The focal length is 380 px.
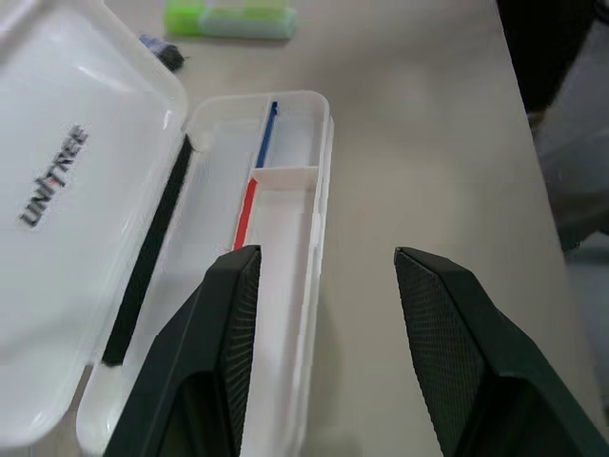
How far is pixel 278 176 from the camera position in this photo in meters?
0.20

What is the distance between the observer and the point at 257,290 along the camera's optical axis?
0.10 m

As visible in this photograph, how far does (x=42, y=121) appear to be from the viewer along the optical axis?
16.4 centimetres

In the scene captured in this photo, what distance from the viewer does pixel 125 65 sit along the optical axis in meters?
0.21

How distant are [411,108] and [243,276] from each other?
7.68 inches

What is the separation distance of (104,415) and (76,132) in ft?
0.42

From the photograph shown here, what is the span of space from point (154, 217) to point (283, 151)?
8.0cm

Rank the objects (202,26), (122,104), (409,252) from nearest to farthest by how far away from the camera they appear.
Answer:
(409,252), (122,104), (202,26)

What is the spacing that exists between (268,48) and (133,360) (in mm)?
235

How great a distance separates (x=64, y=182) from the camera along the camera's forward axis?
0.17 meters

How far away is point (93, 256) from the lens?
0.17 metres

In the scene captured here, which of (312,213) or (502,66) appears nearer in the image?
(312,213)

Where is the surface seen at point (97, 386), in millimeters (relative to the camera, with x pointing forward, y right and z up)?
(151, -83, -63)

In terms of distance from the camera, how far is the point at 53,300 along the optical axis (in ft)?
0.50

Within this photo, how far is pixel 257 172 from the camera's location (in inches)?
8.01

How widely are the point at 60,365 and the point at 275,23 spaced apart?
0.876 feet

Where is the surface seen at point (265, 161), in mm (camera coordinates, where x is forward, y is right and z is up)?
(217, -22, 40)

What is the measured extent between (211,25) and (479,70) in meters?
0.21

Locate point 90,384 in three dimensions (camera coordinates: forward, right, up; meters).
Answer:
(0.147, -0.084, -0.061)

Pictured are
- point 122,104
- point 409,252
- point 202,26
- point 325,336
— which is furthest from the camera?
point 202,26

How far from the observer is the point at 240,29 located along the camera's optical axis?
298 mm

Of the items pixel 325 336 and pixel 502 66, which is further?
pixel 502 66
